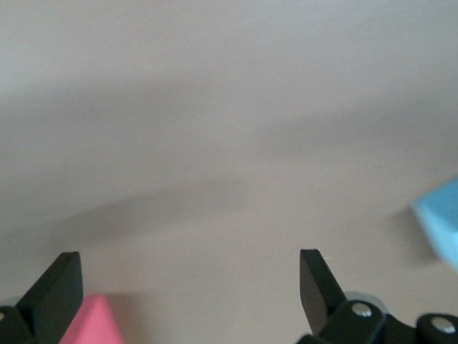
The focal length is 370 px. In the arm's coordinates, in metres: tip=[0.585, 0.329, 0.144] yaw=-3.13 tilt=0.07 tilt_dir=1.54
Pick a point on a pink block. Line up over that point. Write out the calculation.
Pink block: pixel (93, 331)
Spot straight below the gripper: (201, 161)
Error right in the picture ≈ -0.089 m
Error up in the picture ≈ -0.132 m
Picture right, in the arm's axes = (cos(yaw), sin(yaw)) = (cos(-3.13), sin(-3.13)) = (-1.000, -0.012)
Picture up, in the arm's axes = (-sin(yaw), cos(yaw)) = (0.012, -1.000)
Move = error right × picture right + error up × picture up = -0.089 × (-1.000, -0.012) + (-0.132) × (0.012, -1.000) = (0.087, 0.133) m
New position = tip + move = (0.585, 0.329) + (0.087, 0.133) = (0.672, 0.462) m
Distance to move = √(0.087² + 0.133²) = 0.159 m
Lined up before the move (within 0.02 m)? 0.159 ≥ 0.02, so no
